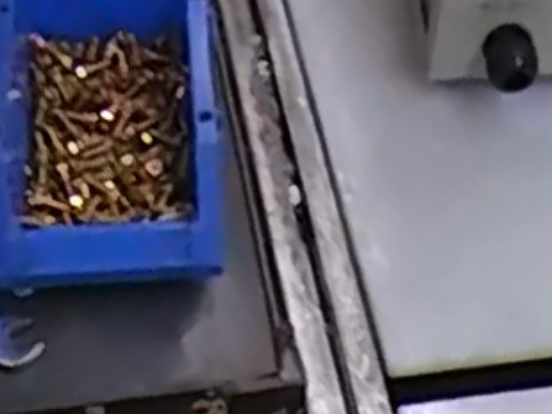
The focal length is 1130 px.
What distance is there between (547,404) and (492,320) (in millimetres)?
58

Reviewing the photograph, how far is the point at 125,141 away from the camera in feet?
2.012

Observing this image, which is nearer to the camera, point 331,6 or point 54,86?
point 54,86

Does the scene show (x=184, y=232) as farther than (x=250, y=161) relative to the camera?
No

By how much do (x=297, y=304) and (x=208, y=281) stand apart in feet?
0.170

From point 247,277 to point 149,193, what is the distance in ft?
0.239

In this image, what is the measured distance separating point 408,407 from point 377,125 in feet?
0.575

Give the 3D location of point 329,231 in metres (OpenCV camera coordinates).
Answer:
(0.028, 0.013, 0.611)

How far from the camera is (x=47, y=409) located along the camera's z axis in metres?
0.517

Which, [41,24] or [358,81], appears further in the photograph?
[358,81]

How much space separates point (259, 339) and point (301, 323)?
0.035 metres

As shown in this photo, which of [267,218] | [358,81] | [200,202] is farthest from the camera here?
[358,81]

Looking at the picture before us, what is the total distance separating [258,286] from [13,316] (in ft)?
0.403

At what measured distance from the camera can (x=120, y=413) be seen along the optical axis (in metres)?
0.529

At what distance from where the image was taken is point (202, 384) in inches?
20.83

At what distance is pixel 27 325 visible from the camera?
553 millimetres

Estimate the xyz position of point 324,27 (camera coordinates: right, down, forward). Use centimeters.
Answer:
(2.9, -11.0, 71.0)

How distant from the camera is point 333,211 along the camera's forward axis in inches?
24.50

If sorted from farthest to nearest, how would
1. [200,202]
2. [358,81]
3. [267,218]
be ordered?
1. [358,81]
2. [267,218]
3. [200,202]

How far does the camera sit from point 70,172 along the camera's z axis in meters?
0.589

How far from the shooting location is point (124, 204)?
58.2 centimetres

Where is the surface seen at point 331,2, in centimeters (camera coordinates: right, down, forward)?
(3.4, -12.8, 72.5)

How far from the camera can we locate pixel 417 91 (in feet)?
2.177
